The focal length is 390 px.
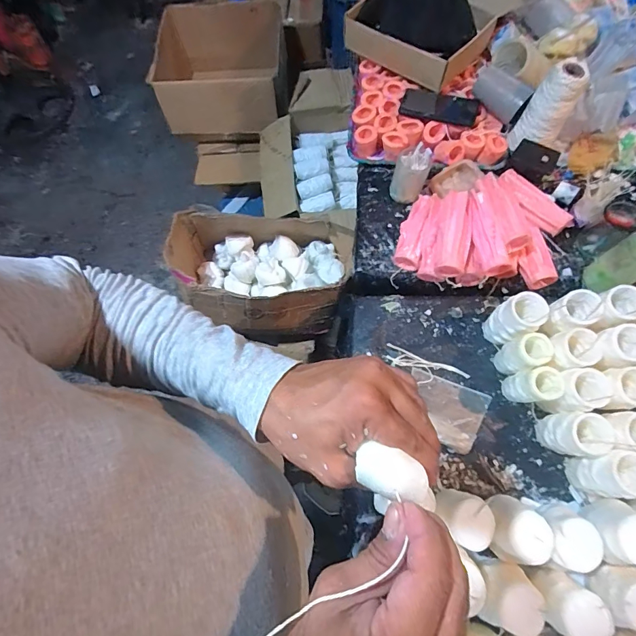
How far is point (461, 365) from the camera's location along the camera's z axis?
70.2 centimetres

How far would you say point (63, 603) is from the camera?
16.2cm

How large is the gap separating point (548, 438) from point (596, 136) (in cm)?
65.6

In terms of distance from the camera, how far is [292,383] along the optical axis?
0.889 ft

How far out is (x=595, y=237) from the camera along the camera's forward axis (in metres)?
0.767

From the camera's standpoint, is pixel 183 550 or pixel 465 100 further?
pixel 465 100

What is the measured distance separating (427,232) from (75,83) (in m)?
1.988

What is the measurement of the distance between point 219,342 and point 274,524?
0.471 feet

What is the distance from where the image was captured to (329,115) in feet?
4.235

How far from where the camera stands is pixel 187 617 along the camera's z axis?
0.209m

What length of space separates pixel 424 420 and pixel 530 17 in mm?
1133

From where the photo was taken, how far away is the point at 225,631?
0.741 ft

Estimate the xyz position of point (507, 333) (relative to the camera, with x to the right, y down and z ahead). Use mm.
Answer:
(316, 26, 653)

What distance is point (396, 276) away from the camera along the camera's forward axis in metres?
0.770

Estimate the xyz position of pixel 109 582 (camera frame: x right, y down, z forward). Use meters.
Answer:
(-0.097, 0.122, 0.180)

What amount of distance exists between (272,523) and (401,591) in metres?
0.128

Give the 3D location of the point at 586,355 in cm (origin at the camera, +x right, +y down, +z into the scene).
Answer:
(42.0, 5.8, 61.1)

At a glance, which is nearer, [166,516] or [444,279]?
[166,516]

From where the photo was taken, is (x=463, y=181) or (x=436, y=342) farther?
(x=463, y=181)

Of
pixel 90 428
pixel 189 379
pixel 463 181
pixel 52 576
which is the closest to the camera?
pixel 52 576

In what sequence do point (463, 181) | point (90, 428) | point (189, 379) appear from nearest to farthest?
point (90, 428)
point (189, 379)
point (463, 181)

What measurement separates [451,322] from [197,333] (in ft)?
1.771

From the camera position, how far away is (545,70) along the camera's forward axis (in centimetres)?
79.8
